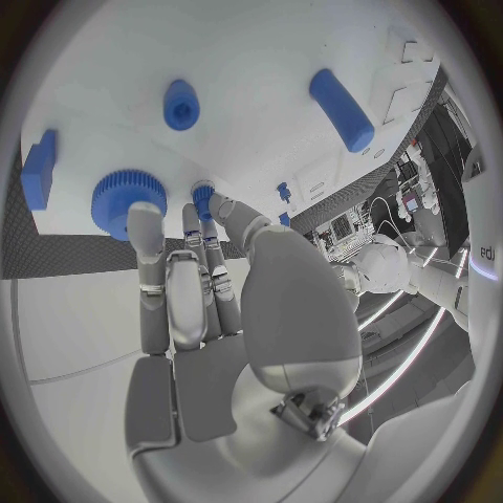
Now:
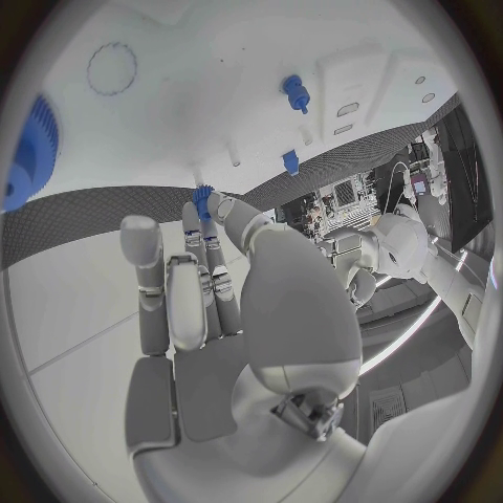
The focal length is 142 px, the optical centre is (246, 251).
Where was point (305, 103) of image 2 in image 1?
[288, 197]
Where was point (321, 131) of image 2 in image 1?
[303, 199]
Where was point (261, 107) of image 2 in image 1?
[265, 199]
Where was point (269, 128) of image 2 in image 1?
[269, 206]
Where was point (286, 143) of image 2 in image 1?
[280, 210]
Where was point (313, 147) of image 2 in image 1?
[300, 207]
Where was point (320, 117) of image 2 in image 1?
[300, 194]
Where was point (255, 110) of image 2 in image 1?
[261, 200]
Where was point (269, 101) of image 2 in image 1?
[269, 195]
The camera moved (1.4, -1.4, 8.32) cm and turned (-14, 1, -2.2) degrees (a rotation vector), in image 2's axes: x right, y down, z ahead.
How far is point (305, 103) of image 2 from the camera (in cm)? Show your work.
Match in image 1: (288, 197)
Lens distortion: too large to triangulate
Estimated depth: about 6.8 cm
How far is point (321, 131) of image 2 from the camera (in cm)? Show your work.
Match in image 1: (303, 199)
Lens distortion: too large to triangulate
Estimated depth: about 12.9 cm
